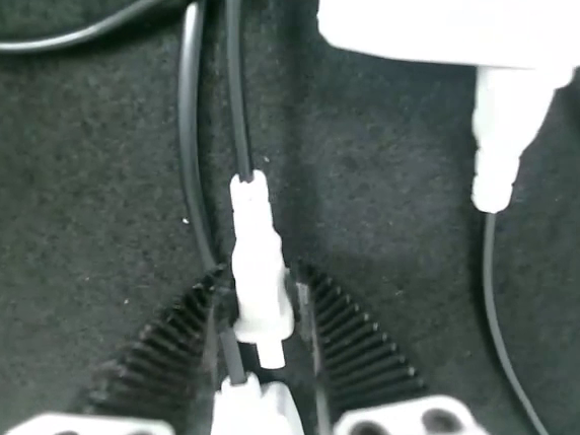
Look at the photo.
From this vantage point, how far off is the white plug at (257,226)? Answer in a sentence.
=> Its depth is about 4.5 in.
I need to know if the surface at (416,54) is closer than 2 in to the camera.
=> No
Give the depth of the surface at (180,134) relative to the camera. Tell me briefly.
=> Close to 4.6 in.
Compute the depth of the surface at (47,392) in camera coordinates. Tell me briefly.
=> Looks like 6.0 in.
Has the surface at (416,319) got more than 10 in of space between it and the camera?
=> No
